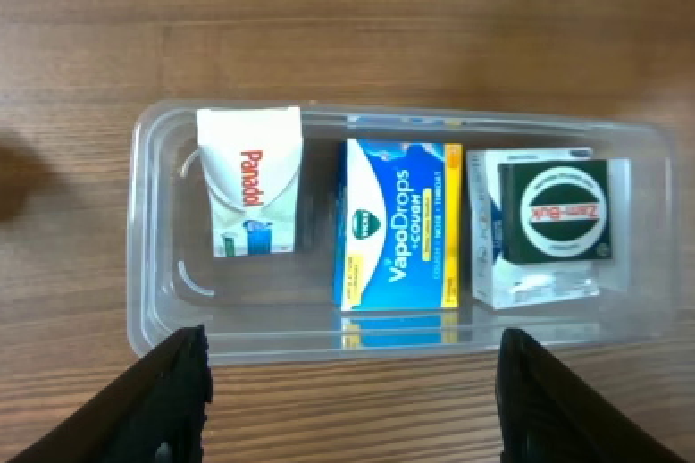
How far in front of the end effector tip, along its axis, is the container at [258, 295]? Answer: 9.3 in
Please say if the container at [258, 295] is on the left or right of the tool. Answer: Left
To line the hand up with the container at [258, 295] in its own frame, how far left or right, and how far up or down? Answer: Left 2.6 in; down 7.3 in
